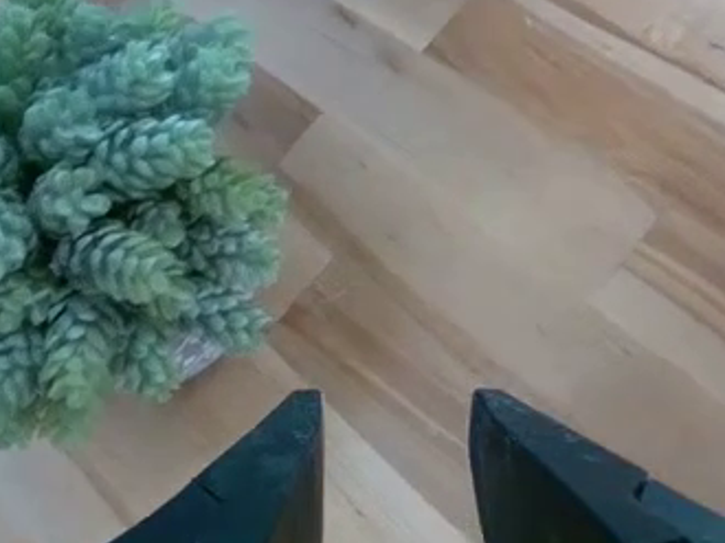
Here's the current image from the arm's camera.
Give the two-axis move, ignoring depth, that centers the gripper on the plant. Measure in centimeters. left 8.7 cm, up 0.4 cm
Along the gripper's forward direction, how far do the fingertips have left to the plant in centimeters? about 9.1 cm
